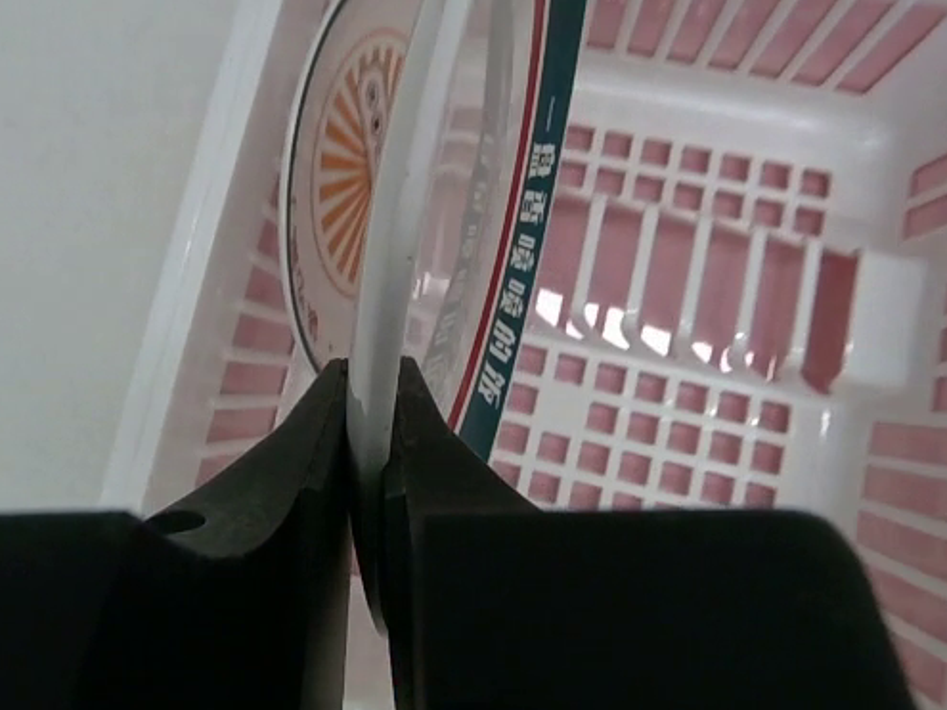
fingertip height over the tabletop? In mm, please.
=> 257 mm
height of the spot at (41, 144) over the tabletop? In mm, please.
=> 0 mm
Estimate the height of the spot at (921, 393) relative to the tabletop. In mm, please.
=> 75 mm
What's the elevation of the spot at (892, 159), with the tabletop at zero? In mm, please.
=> 28 mm
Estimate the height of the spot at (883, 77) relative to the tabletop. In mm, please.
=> 57 mm
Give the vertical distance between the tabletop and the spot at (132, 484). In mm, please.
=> 149 mm
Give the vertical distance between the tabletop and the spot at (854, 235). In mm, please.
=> 19 mm
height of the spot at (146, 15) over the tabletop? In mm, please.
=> 0 mm
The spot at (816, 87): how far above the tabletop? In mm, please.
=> 39 mm
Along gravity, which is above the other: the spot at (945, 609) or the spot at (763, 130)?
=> the spot at (945, 609)
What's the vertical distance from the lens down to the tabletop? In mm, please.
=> 405 mm
